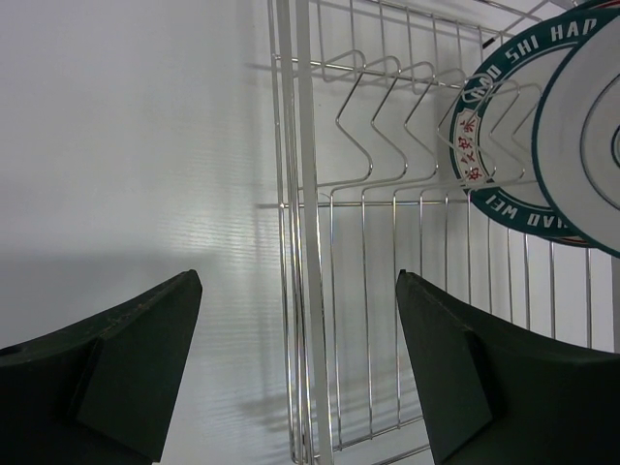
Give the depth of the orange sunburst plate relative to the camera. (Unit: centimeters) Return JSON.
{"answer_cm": null}

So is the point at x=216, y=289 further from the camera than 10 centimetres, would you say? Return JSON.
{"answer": true}

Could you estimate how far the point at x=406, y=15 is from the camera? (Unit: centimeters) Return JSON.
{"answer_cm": 35.9}

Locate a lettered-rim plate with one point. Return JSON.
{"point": [472, 145]}

